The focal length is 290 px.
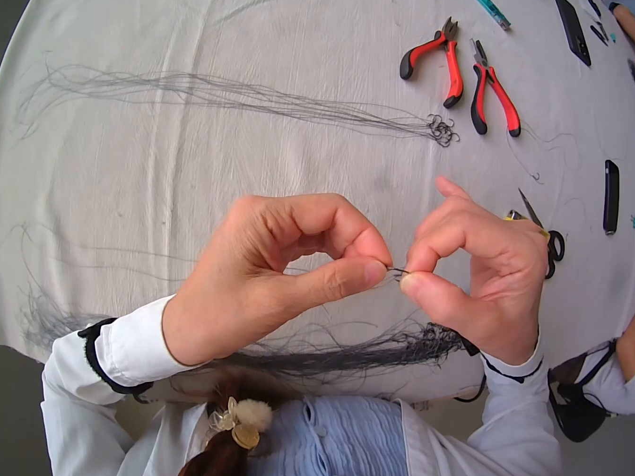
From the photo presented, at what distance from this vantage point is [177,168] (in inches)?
8.75

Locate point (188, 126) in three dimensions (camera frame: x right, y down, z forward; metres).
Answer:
(-0.111, -0.095, 0.218)

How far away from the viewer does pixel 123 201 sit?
216mm

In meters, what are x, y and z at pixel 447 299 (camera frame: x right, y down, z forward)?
(0.058, 0.028, 0.119)

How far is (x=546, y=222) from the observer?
296 mm

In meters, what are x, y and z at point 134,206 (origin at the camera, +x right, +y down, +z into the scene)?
(-0.161, -0.026, 0.219)

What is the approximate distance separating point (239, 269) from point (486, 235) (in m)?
0.111

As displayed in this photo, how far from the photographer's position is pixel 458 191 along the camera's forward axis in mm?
182

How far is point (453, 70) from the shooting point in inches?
9.44

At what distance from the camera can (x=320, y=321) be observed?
26.0 cm

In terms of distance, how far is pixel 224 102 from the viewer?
0.221 meters

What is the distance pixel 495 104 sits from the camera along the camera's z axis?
26.5 centimetres

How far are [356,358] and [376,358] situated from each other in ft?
0.069

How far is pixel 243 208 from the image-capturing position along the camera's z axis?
0.416 feet

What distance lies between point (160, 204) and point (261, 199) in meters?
0.146

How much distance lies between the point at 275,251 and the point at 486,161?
26.3 cm
